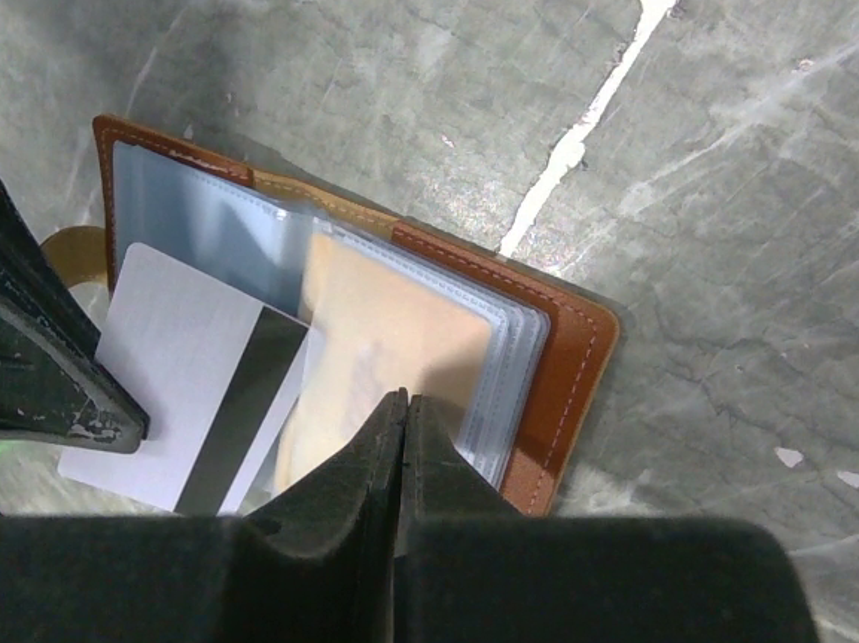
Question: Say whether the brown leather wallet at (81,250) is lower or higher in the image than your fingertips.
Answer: higher

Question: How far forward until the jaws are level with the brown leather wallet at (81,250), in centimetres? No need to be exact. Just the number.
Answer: 8

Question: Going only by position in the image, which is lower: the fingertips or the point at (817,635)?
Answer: the point at (817,635)

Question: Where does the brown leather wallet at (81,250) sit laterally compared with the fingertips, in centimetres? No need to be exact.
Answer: 11 to the left

